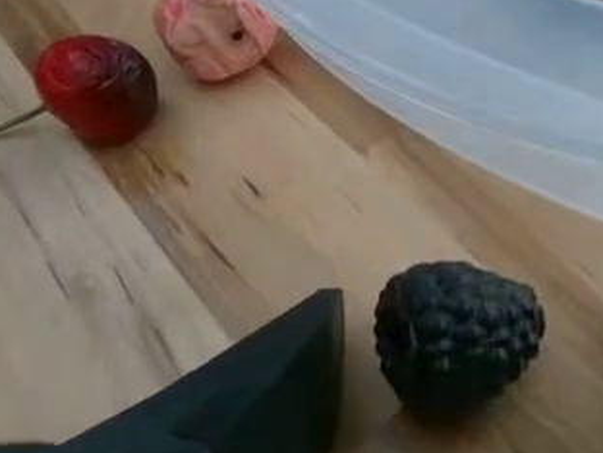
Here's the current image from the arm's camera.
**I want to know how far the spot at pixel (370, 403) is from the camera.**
About 10.3 cm from the camera.

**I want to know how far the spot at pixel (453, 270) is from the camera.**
About 9.7 cm from the camera.

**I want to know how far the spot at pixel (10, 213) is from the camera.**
About 14.3 cm from the camera.

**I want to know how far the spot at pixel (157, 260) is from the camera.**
About 12.8 cm from the camera.

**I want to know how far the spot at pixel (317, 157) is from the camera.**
About 13.7 cm from the camera.

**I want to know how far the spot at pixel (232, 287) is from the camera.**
About 12.1 cm from the camera.

